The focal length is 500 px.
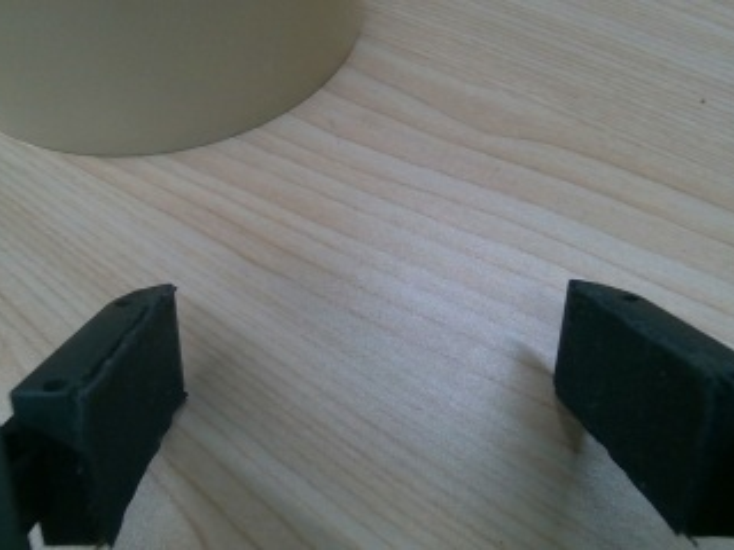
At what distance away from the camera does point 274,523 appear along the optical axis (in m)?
0.088

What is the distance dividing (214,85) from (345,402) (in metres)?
0.079

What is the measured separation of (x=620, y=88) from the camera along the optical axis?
0.149 metres

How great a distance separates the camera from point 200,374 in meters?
0.101

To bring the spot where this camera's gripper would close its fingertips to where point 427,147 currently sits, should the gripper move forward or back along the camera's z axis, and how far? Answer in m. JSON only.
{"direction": "forward", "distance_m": 0.021}

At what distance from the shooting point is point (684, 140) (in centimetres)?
14.1

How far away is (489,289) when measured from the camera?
0.377 ft

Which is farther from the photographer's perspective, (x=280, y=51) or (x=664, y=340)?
(x=280, y=51)

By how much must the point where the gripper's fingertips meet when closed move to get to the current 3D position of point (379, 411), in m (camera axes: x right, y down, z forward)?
(0.003, 0.021, -0.013)

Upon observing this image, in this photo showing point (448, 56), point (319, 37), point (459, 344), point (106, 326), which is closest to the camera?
point (106, 326)

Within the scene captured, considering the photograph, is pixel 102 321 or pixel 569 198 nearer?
pixel 102 321

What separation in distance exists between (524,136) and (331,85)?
56 mm

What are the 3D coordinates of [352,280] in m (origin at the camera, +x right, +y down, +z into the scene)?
(-0.004, 0.001, 0.114)

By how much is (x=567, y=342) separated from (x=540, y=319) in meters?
0.024

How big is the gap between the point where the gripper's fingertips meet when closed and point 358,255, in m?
0.012

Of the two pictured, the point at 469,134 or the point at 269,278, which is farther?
the point at 469,134

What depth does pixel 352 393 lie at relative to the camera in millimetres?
101

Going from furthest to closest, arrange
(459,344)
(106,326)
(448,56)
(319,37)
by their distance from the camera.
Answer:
(448,56) → (319,37) → (459,344) → (106,326)

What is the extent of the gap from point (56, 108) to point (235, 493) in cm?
9.5

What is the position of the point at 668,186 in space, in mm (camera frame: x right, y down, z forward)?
(76, -22, 132)

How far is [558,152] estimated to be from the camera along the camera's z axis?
13.6 cm

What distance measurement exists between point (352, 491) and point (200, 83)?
94 mm

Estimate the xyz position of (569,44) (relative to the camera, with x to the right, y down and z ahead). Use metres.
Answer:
(0.062, -0.071, 0.158)

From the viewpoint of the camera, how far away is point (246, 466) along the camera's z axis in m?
0.093

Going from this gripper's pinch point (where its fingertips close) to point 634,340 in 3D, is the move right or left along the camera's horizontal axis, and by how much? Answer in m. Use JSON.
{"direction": "right", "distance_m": 0.038}

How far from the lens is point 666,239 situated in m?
0.125

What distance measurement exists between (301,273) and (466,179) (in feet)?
0.163
